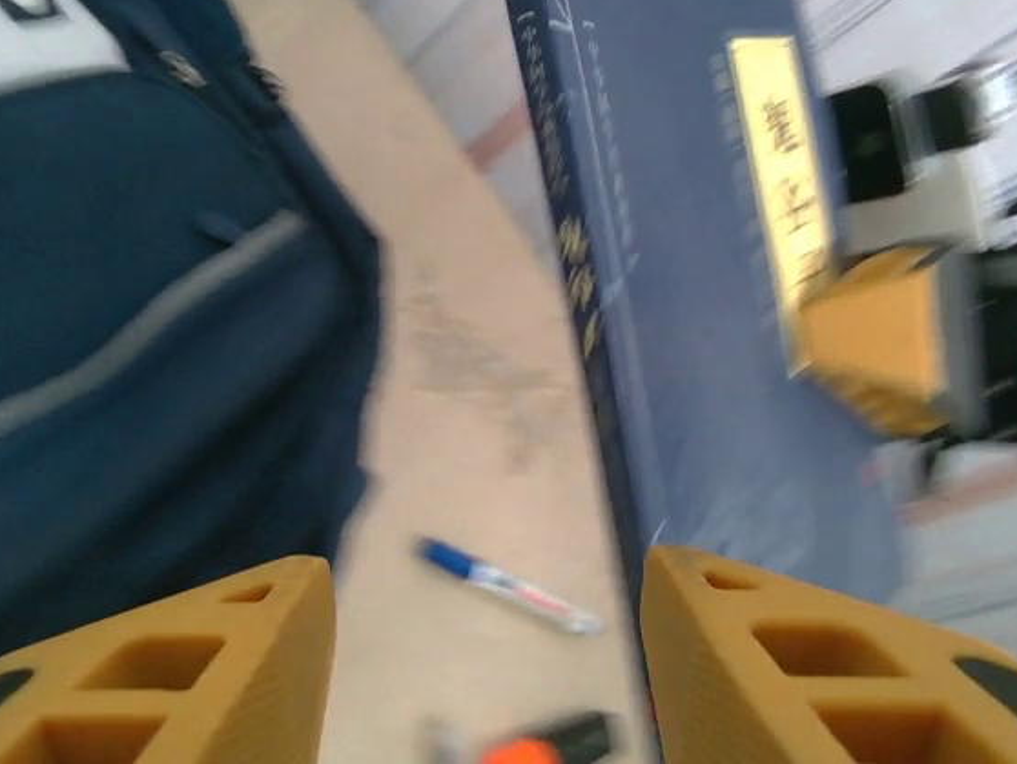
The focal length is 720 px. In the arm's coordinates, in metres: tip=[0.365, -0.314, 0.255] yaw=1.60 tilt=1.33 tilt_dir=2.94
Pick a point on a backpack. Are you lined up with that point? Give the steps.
Backpack: at (84, 292)
Spot straight below the gripper: below the image
Gap right in the image ≈ -0.053 m
Gap up in the image ≈ 0.148 m
Image right, in the arm's axes = (cos(yaw), sin(yaw)) = (cos(1.60), sin(1.60)) = (-0.029, 1.000)
Image up, in the arm's axes = (-sin(yaw), cos(yaw)) = (-1.000, -0.029)
Move = gap right × image right + gap up × image up = -0.053 × (-0.029, 1.000) + 0.148 × (-1.000, -0.029) = (-0.146, -0.057) m
New position = tip + move = (0.365, -0.314) + (-0.146, -0.057) = (0.219, -0.371) m
Distance to move = √((-0.146)² + (-0.057)²) = 0.157 m
Lined up (within 0.02 m)? 0.157 ≥ 0.02, so no
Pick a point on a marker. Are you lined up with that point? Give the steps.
Marker: at (511, 586)
Spot straight below the gripper: below the image
Gap right in the image ≈ 0.232 m
Gap up in the image ≈ 0.152 m
Image right, in the arm's axes = (cos(yaw), sin(yaw)) = (cos(1.60), sin(1.60)) = (-0.029, 1.000)
Image up, in the arm's axes = (-sin(yaw), cos(yaw)) = (-1.000, -0.029)
Move = gap right × image right + gap up × image up = 0.232 × (-0.029, 1.000) + 0.152 × (-1.000, -0.029) = (-0.159, 0.228) m
New position = tip + move = (0.365, -0.314) + (-0.159, 0.228) = (0.206, -0.086) m
Distance to move = √((-0.159)² + 0.228²) = 0.278 m
Lined up (within 0.02 m)? 0.278 ≥ 0.02, so no
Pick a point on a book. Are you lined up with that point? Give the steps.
Book: at (702, 309)
Spot straight below the gripper: below the image
Gap right in the image ≈ 0.039 m
Gap up in the image ≈ 0.065 m
Image right, in the arm's axes = (cos(yaw), sin(yaw)) = (cos(1.60), sin(1.60)) = (-0.029, 1.000)
Image up, in the arm's axes = (-sin(yaw), cos(yaw)) = (-1.000, -0.029)
Move = gap right × image right + gap up × image up = 0.039 × (-0.029, 1.000) + 0.065 × (-1.000, -0.029) = (-0.066, 0.037) m
New position = tip + move = (0.365, -0.314) + (-0.066, 0.037) = (0.299, -0.277) m
Distance to move = √((-0.066)² + 0.037²) = 0.076 m
Lined up (within 0.02 m)? 0.076 ≥ 0.02, so no
